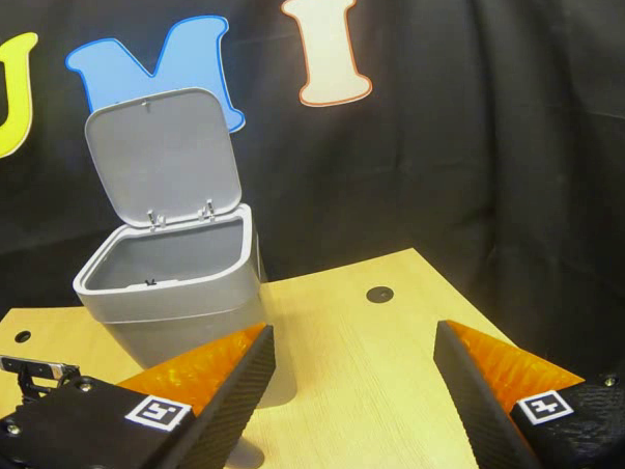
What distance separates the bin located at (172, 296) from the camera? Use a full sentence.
Judging by eye, the bin located at (172, 296) is 302 millimetres from the camera.
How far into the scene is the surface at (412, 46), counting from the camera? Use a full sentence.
The distance from the camera to the surface at (412, 46) is 617 millimetres.
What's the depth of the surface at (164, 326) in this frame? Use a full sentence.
The camera is separated from the surface at (164, 326) by 320 millimetres.
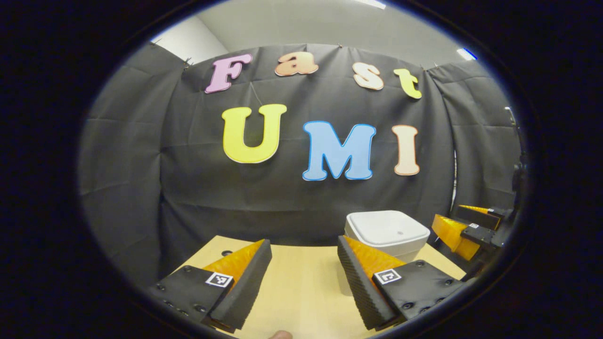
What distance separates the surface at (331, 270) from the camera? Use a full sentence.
Judging by eye, the surface at (331, 270) is 489 millimetres from the camera.
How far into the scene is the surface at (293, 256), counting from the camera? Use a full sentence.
The distance from the camera to the surface at (293, 256) is 589 millimetres.
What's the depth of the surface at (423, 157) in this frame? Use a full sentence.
The camera is separated from the surface at (423, 157) by 656 millimetres.
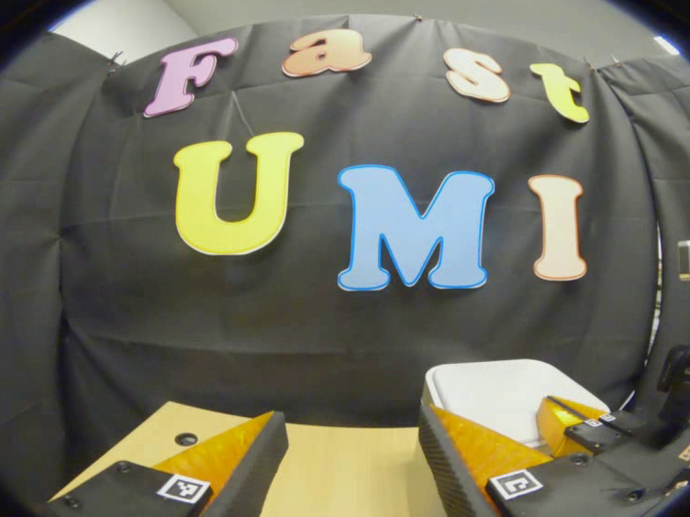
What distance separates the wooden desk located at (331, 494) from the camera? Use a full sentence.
Judging by eye, the wooden desk located at (331, 494) is 362 millimetres from the camera.
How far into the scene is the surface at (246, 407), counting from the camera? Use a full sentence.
The distance from the camera to the surface at (246, 407) is 653 millimetres.
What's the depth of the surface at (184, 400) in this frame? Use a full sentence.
The camera is separated from the surface at (184, 400) by 655 millimetres.
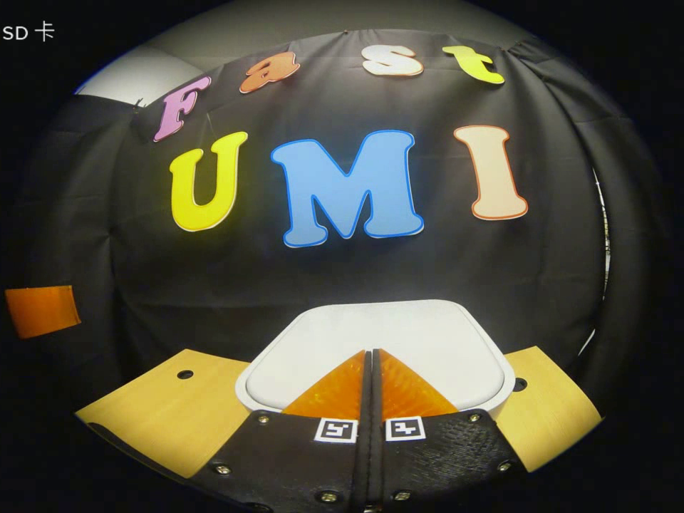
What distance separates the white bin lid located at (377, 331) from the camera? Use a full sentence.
Judging by eye, the white bin lid located at (377, 331) is 214 millimetres from the camera.
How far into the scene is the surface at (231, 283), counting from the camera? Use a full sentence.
The distance from the camera to the surface at (231, 283) is 577 millimetres.
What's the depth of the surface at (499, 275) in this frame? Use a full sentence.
The camera is separated from the surface at (499, 275) by 478 millimetres.
